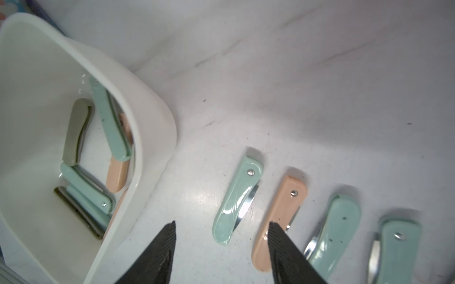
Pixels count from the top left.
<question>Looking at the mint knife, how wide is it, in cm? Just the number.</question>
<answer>2.6</answer>
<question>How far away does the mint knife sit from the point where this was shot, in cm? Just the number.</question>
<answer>15.6</answer>
